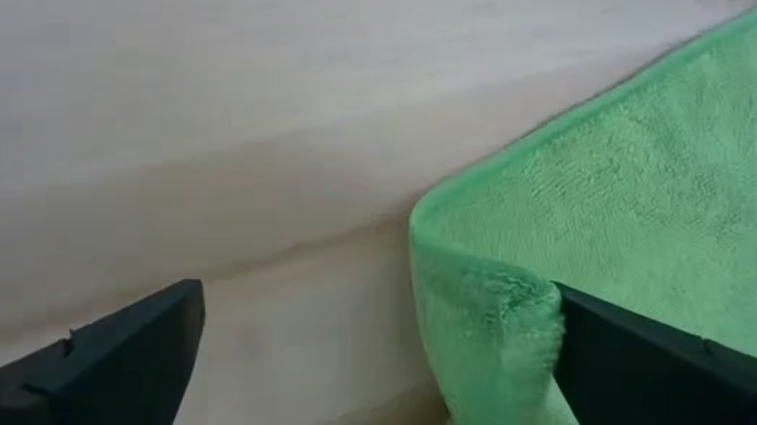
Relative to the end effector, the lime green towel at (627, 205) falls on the right.
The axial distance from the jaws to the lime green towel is 5.3 centimeters.
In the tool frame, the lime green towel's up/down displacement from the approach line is 0.6 centimeters up.
